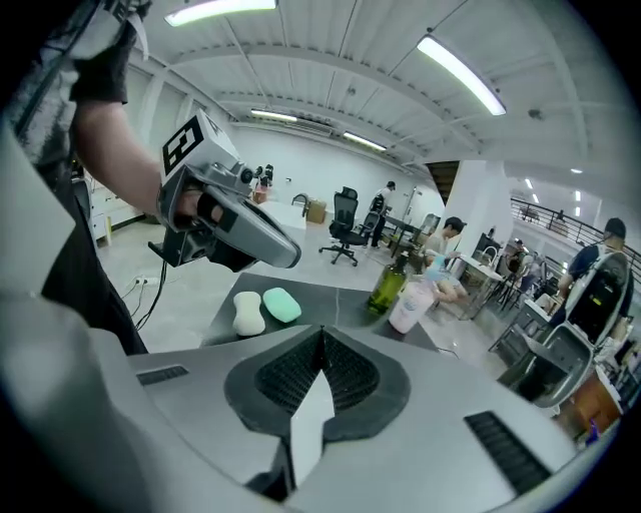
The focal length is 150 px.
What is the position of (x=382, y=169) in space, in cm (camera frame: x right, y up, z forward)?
(203.9, 274.7, 464.2)

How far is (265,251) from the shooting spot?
129 millimetres

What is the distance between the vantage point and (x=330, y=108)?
2740 millimetres

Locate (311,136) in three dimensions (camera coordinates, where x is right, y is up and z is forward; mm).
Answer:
(-314, 3428, 3959)

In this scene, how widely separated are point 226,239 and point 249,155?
5.570 metres

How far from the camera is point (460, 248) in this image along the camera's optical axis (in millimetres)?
2104

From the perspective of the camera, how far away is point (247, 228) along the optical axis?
4.84 inches

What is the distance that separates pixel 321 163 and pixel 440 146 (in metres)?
3.397

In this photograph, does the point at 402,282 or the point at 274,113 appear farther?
the point at 274,113

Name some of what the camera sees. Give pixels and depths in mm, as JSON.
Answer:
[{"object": "dark bench", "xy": [331, 300], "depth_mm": 367}]

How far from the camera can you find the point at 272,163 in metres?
4.363

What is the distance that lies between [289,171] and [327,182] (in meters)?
1.251

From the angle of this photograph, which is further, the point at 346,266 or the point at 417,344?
the point at 346,266

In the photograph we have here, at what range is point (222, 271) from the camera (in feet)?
4.828

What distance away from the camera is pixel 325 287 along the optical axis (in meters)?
0.409

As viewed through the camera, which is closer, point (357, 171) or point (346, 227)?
point (346, 227)

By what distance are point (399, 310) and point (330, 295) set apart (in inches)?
6.78

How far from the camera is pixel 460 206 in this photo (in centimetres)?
233.3
